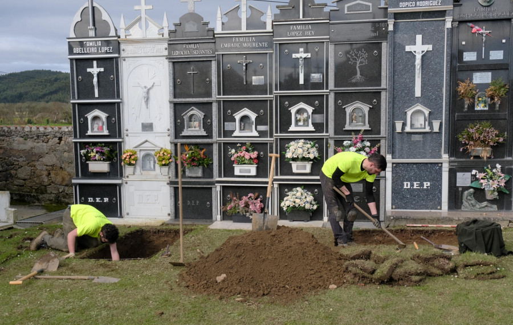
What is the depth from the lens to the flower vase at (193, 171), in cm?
946.9
